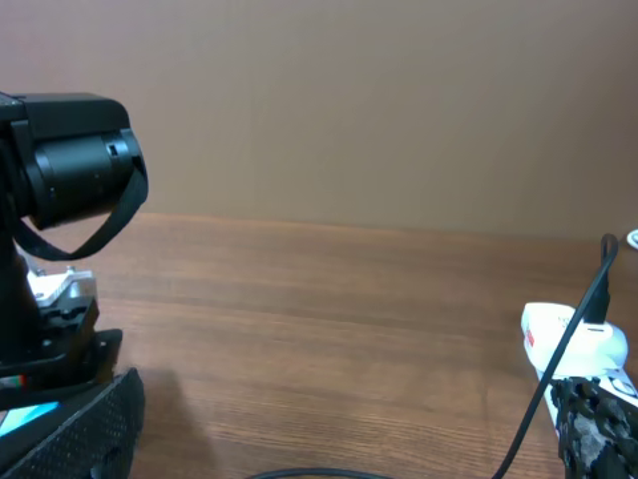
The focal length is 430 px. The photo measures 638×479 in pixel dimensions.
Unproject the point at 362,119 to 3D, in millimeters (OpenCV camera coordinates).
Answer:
(59, -163, 581)

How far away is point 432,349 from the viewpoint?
1.264 feet

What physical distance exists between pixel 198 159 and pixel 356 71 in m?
0.265

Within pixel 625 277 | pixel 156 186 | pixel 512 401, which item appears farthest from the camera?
pixel 156 186

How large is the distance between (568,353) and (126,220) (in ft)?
1.027

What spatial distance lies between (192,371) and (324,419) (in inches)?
4.85

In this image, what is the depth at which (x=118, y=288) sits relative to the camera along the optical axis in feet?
1.616

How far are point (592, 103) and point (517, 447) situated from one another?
0.444 m

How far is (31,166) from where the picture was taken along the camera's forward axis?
0.695 feet

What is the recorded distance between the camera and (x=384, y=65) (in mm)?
547

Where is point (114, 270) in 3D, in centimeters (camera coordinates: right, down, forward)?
(-24.0, 3.7, 52.8)

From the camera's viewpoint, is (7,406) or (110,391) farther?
(7,406)

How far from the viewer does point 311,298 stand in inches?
18.28

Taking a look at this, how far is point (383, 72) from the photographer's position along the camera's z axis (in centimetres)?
55.0

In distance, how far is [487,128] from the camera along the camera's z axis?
0.556 metres

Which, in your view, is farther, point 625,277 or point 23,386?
point 625,277

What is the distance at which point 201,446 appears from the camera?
302 millimetres

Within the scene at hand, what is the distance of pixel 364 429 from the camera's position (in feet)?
1.014

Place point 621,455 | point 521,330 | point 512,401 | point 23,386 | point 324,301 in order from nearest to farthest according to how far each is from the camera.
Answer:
point 621,455, point 23,386, point 512,401, point 521,330, point 324,301

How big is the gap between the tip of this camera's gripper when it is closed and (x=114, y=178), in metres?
0.201

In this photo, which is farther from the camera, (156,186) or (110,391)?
(156,186)

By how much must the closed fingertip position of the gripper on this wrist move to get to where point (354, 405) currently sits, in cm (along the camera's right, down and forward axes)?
(2.0, 9.3, 23.5)

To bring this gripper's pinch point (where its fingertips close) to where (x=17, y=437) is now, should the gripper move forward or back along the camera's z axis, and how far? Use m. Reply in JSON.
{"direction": "back", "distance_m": 0.027}

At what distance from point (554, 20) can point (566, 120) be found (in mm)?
122

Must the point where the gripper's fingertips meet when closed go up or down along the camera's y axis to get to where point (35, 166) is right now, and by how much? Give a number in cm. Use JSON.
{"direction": "up", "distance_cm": 6.9}

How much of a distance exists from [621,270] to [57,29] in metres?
0.809

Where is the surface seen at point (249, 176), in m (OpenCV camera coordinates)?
(-0.102, -0.093, 0.648)
